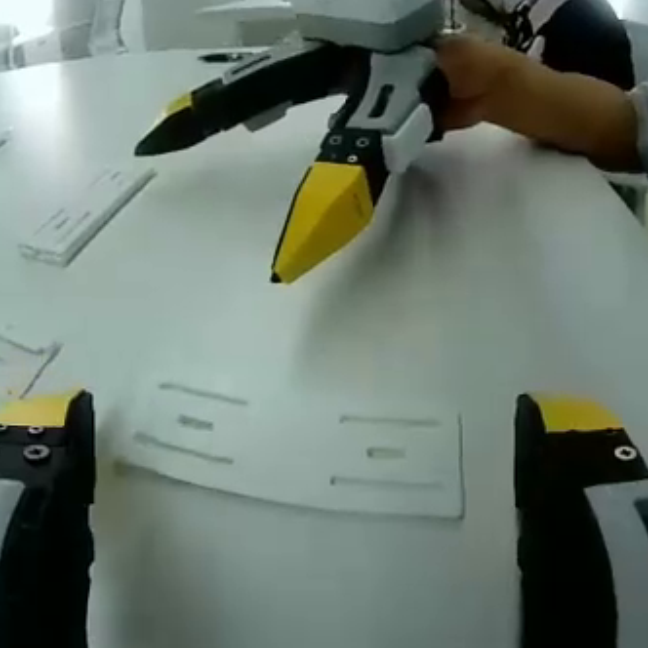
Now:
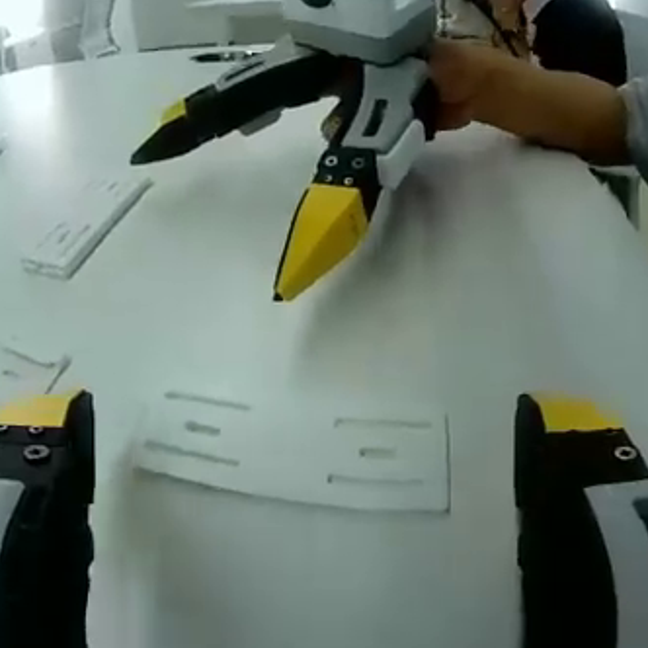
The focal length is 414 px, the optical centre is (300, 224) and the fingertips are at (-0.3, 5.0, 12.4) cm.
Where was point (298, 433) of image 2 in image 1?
[299, 430]
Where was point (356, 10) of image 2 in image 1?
out of view
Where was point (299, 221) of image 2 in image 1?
[300, 199]
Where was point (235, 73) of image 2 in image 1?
[241, 67]
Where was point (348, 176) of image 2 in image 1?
[352, 154]
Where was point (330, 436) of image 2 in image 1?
[335, 434]
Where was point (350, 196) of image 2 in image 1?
[354, 173]
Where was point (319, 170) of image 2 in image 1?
[322, 150]
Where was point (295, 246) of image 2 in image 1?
[295, 224]
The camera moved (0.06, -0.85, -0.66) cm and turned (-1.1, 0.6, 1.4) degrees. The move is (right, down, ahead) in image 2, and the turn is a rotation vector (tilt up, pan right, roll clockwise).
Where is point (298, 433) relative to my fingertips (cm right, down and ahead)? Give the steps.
Same point in image 1: (299, 430)
Lens distortion: too large to triangulate
Depth ≈ 13.3 cm
Right of the camera ≈ -0.1 cm
Down from the camera ≈ 7.4 cm
From the fingertips = (right, down, depth) − fingertips = (-0.1, 7.4, 13.3) − (-0.3, 5.0, 12.4) = (0.2, 2.4, 0.9) cm
Would the fingertips close on that exact spot? no
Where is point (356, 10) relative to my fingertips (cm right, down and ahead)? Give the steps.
Same point in image 1: out of view, so can't triangulate
Depth ≈ 18.1 cm
Right of the camera ≈ 2.7 cm
Down from the camera ≈ -10.4 cm
From the fingertips = (right, down, depth) − fingertips = (2.7, -10.4, 18.1) − (-0.3, 5.0, 12.4) = (3.0, -15.4, 5.7) cm
Would the fingertips close on that exact spot? no
